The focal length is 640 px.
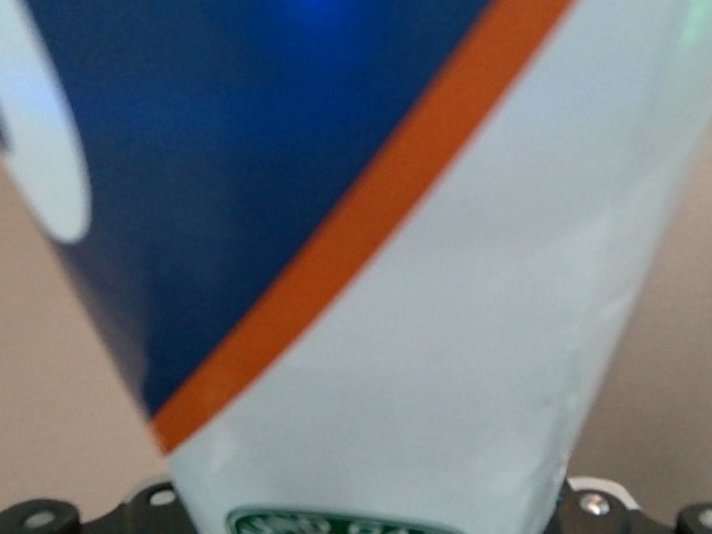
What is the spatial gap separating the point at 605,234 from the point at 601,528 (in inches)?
2.62

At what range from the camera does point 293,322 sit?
0.245 feet

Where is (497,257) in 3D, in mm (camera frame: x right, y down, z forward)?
(13, -1, 59)

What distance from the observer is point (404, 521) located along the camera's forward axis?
0.093 m

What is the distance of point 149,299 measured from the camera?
0.074 metres

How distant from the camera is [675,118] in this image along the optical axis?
0.203 ft

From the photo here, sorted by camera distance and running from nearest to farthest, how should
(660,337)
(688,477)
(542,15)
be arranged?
(542,15), (688,477), (660,337)

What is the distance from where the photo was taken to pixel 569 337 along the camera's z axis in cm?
7.5

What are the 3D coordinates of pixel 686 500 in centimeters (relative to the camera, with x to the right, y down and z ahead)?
(13.6, 9.6, 25.2)

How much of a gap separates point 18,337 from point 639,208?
0.273 m

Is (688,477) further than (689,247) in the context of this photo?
No

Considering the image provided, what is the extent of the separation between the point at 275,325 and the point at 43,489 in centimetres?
21.1

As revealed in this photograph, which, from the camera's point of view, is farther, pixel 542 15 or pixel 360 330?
pixel 360 330

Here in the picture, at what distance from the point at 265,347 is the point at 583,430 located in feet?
0.742

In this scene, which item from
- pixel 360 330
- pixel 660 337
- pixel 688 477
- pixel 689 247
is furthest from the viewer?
pixel 689 247

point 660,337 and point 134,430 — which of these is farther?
point 660,337

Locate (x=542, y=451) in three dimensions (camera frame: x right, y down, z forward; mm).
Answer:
(30, 29, 99)

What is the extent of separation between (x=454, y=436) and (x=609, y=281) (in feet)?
0.097

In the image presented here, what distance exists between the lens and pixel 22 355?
0.904 ft

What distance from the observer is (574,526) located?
0.107 metres

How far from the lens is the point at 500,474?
9.4 cm

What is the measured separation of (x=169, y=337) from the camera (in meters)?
0.081
